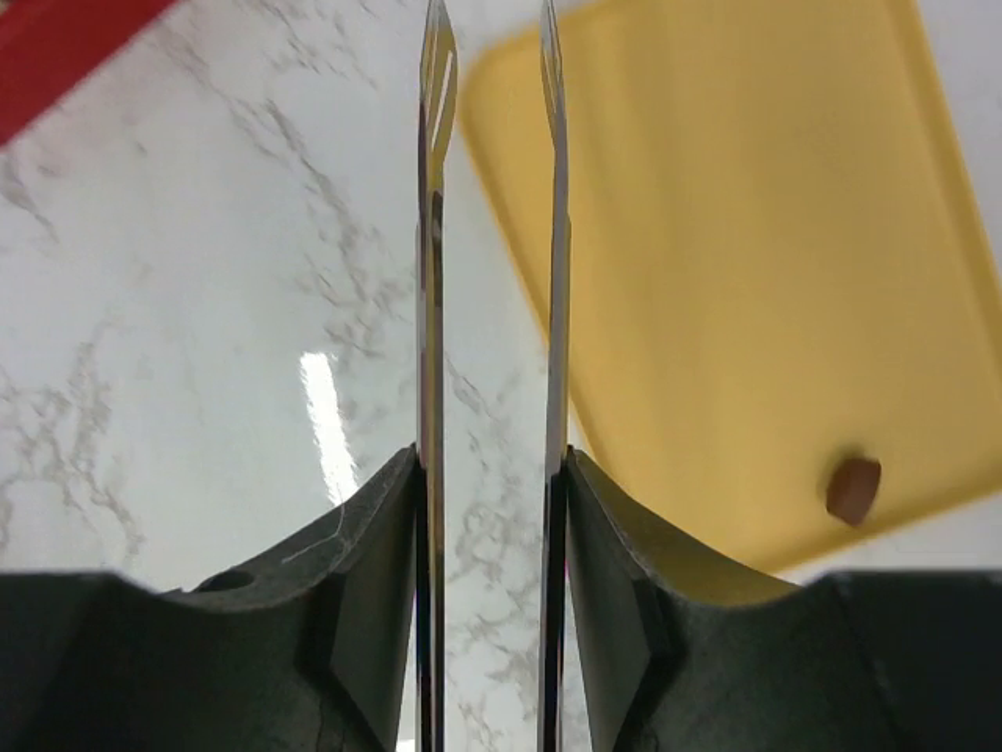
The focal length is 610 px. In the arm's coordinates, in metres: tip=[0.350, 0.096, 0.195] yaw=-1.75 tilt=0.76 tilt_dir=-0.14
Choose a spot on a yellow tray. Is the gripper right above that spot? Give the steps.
Yellow tray: at (785, 298)
Where the gripper would land: (508, 381)
Gap right in the image ≈ 0.145 m
Gap up in the image ≈ 0.042 m
Image right, in the arm's axes = (cos(yaw), sin(yaw)) = (cos(-1.75), sin(-1.75)) = (-0.178, -0.984)
Image up, in the arm's axes = (-sin(yaw), cos(yaw)) = (0.984, -0.178)
Move = gap right × image right + gap up × image up = 0.145 × (-0.178, -0.984) + 0.042 × (0.984, -0.178) = (0.016, -0.150) m
New position = tip + move = (0.350, 0.096) + (0.016, -0.150) = (0.366, -0.054) m
Length of the move = √(0.016² + (-0.150)²) = 0.151 m
Lined up (within 0.02 m)? 0.151 ≥ 0.02, so no
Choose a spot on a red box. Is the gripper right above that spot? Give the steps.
Red box: at (54, 39)
Where the gripper would land: (508, 381)
Gap right in the image ≈ -0.204 m
Gap up in the image ≈ 0.163 m
Image right, in the arm's axes = (cos(yaw), sin(yaw)) = (cos(-1.75), sin(-1.75)) = (-0.178, -0.984)
Image up, in the arm's axes = (-sin(yaw), cos(yaw)) = (0.984, -0.178)
Move = gap right × image right + gap up × image up = -0.204 × (-0.178, -0.984) + 0.163 × (0.984, -0.178) = (0.197, 0.172) m
New position = tip + move = (0.350, 0.096) + (0.197, 0.172) = (0.547, 0.268) m
Length of the move = √(0.197² + 0.172²) = 0.262 m
Lined up (within 0.02 m)? 0.262 ≥ 0.02, so no
